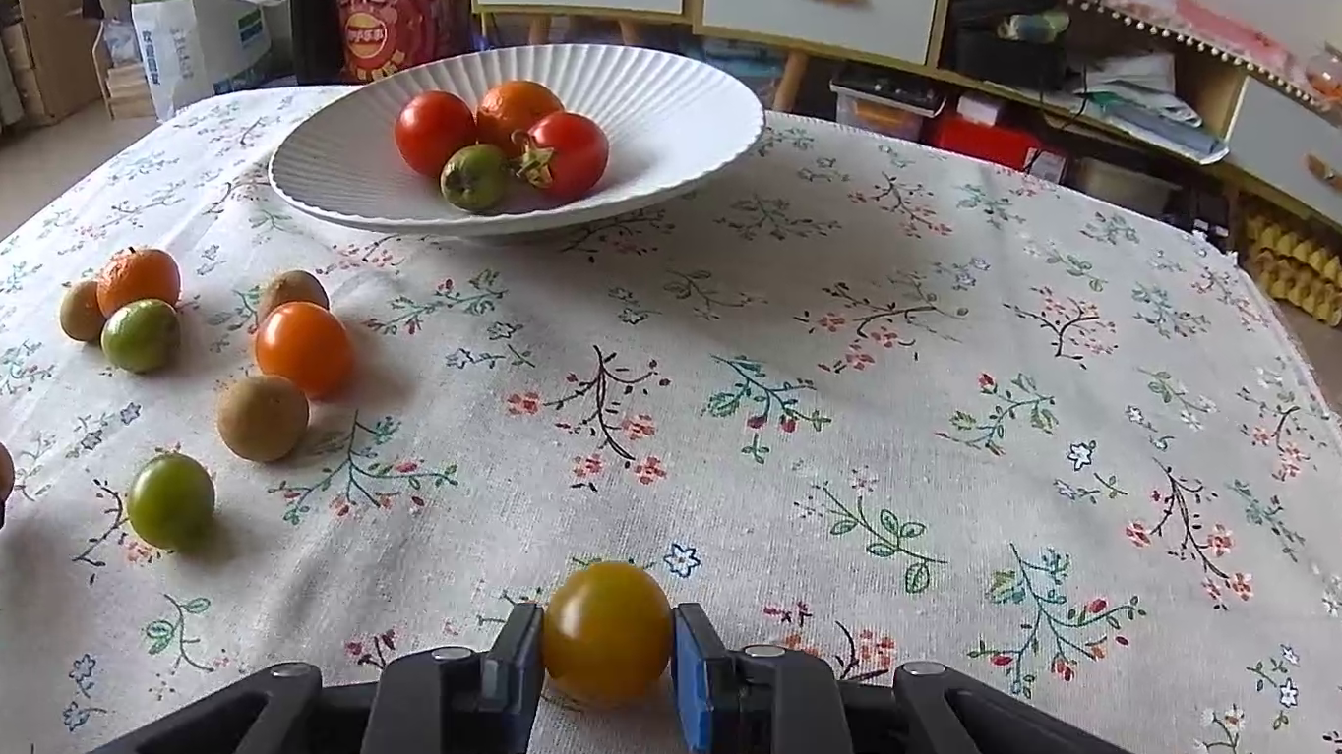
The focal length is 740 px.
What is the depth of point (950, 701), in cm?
8.2
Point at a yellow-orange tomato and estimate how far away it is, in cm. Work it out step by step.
Position in the image: (606, 631)
Opposite edges: (608, 561), (608, 706)
Apparent size = 706 − 561 = 145 px
Real size ≈ 2.7 cm
Distance from the camera = focal length × real size ÷ apparent size = 740 × 2.7 ÷ 145 = 13.8 cm
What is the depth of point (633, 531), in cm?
19.3
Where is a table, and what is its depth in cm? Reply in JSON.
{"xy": [955, 394], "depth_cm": 22.8}
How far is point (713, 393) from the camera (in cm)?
22.7
